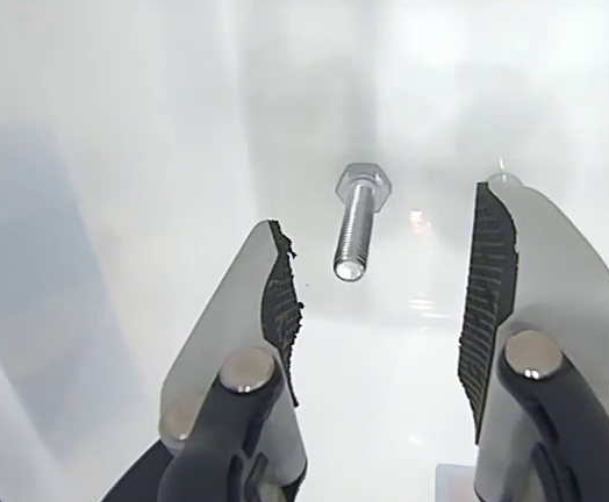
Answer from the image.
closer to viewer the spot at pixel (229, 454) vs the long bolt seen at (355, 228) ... The spot at pixel (229, 454)
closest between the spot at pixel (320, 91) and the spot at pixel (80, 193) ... The spot at pixel (320, 91)
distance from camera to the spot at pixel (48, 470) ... 0.092 m
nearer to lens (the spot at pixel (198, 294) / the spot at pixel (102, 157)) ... The spot at pixel (102, 157)
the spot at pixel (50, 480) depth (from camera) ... 0.093 m
